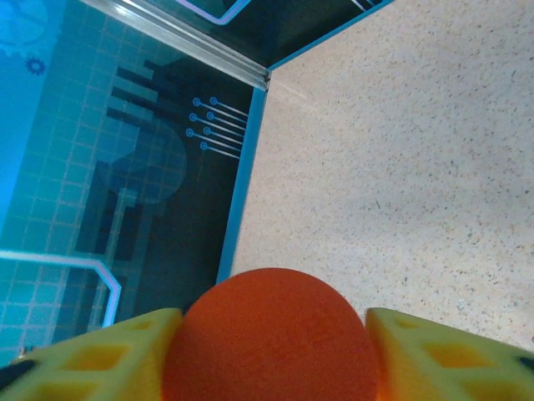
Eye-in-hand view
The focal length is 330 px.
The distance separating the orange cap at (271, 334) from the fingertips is 15 mm.
